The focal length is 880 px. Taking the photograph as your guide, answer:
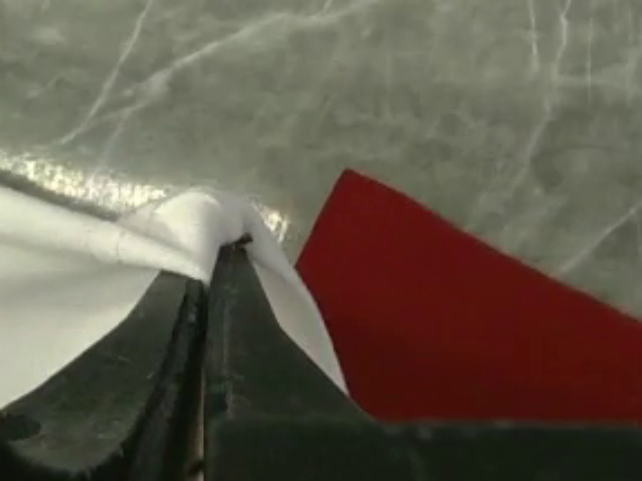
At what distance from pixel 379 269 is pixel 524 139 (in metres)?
0.096

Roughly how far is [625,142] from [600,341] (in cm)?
9.6

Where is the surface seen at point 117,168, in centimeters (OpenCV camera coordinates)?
(-11.3, -3.9, 47.8)

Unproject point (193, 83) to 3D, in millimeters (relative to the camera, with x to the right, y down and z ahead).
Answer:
(-70, -86, 475)

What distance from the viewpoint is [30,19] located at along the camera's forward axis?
50.0cm

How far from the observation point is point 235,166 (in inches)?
18.31

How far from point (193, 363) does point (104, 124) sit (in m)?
0.405

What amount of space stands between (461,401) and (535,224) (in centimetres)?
9.1

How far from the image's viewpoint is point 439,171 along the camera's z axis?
0.445m

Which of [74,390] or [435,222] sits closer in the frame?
[74,390]

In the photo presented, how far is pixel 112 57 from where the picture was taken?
1.596 ft

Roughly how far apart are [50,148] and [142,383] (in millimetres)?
427

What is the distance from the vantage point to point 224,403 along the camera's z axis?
83 millimetres

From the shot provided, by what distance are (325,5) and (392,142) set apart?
0.084m

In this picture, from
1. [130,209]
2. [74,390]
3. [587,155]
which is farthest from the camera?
[130,209]

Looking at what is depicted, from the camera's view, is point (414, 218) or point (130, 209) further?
point (130, 209)

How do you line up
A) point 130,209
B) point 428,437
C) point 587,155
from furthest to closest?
point 130,209 → point 587,155 → point 428,437

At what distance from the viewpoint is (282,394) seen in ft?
0.280

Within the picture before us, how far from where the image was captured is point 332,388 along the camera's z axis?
8.7cm

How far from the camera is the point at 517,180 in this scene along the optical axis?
43.7 cm

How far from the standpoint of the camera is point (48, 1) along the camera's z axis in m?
0.499

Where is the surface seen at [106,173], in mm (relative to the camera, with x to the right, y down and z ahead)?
(-119, -37, 479)

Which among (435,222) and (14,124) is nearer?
(435,222)
